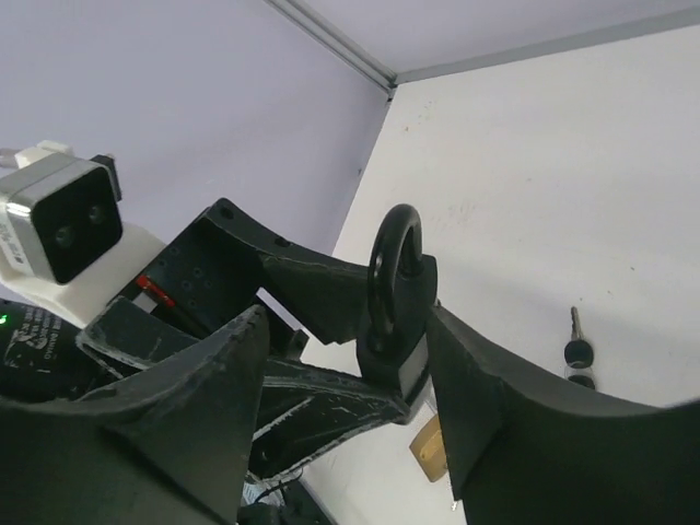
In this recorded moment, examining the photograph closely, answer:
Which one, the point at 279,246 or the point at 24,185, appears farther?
the point at 279,246

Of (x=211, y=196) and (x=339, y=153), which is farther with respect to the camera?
(x=339, y=153)

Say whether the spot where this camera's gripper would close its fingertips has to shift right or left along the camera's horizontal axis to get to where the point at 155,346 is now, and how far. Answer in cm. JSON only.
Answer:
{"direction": "left", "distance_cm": 7.3}

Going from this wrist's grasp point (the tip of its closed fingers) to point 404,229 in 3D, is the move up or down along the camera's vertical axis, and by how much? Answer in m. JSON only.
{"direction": "up", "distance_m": 0.030}

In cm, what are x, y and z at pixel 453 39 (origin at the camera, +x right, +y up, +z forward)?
(15.9, 35.3, 66.2)

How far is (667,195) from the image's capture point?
0.406 metres

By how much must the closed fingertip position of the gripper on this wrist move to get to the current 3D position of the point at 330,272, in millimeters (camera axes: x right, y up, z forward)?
(-9, 14, 59)

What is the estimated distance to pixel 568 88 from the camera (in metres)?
0.525

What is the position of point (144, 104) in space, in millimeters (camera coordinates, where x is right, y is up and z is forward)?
(-315, 245, 643)

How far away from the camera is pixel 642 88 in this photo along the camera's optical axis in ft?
1.494

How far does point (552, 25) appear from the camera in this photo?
21.63 inches

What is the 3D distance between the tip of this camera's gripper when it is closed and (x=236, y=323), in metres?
0.041

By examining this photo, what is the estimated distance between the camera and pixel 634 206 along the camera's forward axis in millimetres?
425

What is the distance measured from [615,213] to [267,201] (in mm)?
563

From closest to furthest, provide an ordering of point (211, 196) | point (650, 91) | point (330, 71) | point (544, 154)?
point (650, 91) → point (544, 154) → point (211, 196) → point (330, 71)

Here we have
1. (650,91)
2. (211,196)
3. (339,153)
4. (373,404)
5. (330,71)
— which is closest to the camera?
(373,404)

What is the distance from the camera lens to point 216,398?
9.3cm

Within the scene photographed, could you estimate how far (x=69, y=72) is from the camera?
582mm

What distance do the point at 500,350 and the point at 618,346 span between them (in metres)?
0.370

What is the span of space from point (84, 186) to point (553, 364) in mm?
435

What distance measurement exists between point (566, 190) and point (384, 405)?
16.76 inches

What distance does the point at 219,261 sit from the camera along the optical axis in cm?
21.8

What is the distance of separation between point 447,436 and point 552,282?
39.5cm

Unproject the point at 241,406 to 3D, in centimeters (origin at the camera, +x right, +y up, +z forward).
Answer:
(-3.0, -3.8, 11.4)

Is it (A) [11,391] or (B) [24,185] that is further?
(A) [11,391]

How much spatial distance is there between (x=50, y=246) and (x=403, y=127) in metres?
0.672

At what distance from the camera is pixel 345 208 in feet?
2.943
